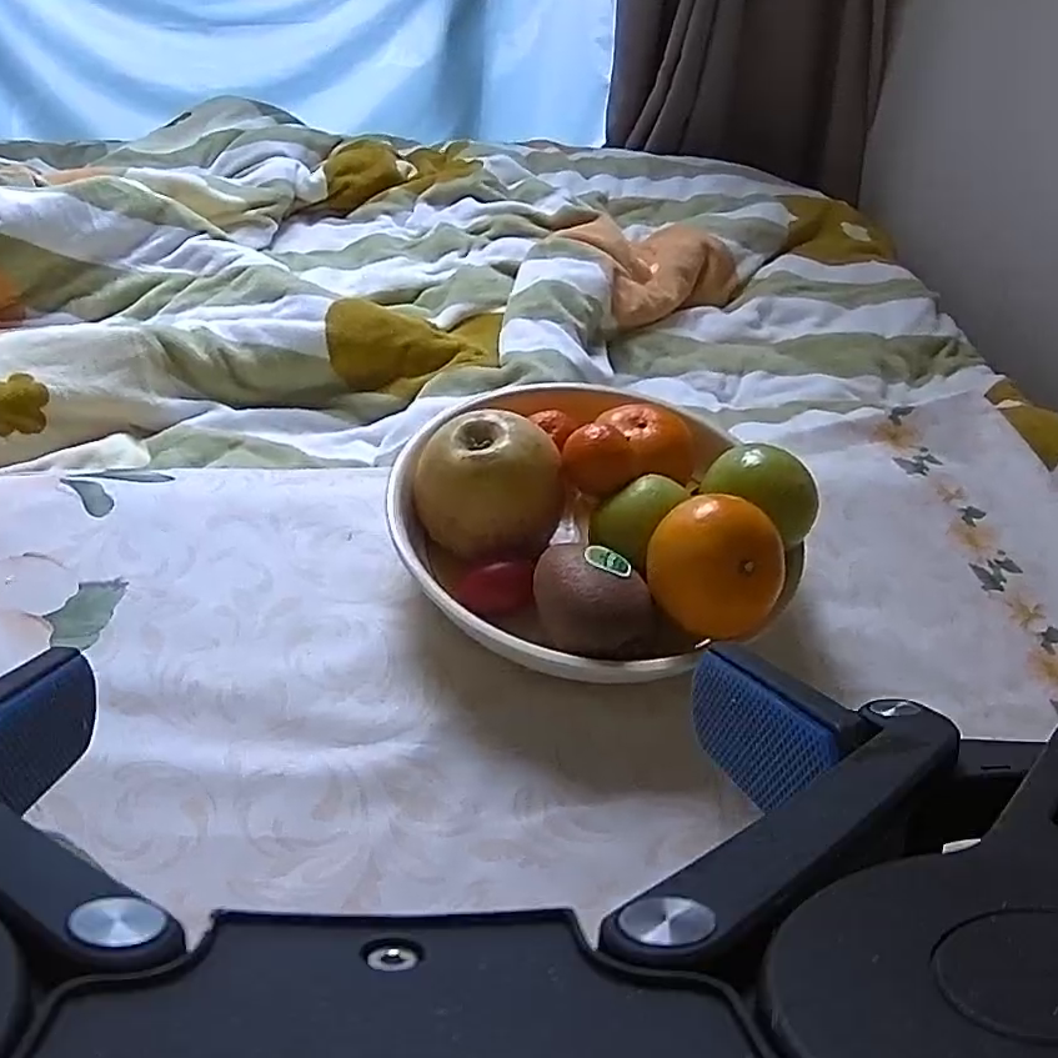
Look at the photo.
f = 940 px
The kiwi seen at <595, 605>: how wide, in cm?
Roughly 4.7 cm.
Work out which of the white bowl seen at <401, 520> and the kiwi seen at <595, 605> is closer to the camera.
The kiwi is closest.
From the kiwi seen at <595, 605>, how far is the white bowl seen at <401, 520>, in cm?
About 9.8 cm.
